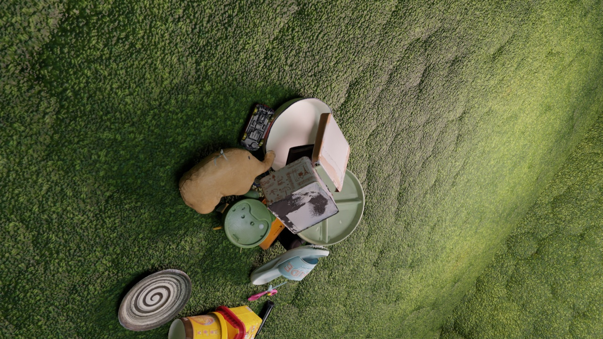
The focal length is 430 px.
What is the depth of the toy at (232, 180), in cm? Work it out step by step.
Edges: (183, 201), (274, 151)
Real size parallel to the image plane ≈ 22.3 cm
Size in the image = sqrt((274 - 183)^2 + (201 - 151)^2) = 104 px
Depth = focal length * real size / size in the image = 430 * 22.3 / 104 = 92.2 cm
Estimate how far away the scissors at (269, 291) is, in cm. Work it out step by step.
Edges: (247, 299), (286, 281)
Real size parallel to the image plane ≈ 12.7 cm
Size in the image = sqrt((286 - 247)^2 + (299 - 281)^2) = 43 px
Depth = focal length * real size / size in the image = 430 * 12.7 / 43 = 127.0 cm
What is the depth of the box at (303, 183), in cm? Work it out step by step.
Edges: (346, 141), (276, 217)
Real size parallel to the image plane ≈ 24.2 cm
Size in the image = sqrt((346 - 276)^2 + (217 - 141)^2) = 103 px
Depth = focal length * real size / size in the image = 430 * 24.2 / 103 = 101.0 cm
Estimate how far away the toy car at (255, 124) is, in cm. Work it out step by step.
Edges: (266, 105), (248, 150)
Real size parallel to the image plane ≈ 10.7 cm
Size in the image = sqrt((266 - 248)^2 + (150 - 105)^2) = 48 px
Depth = focal length * real size / size in the image = 430 * 10.7 / 48 = 95.9 cm
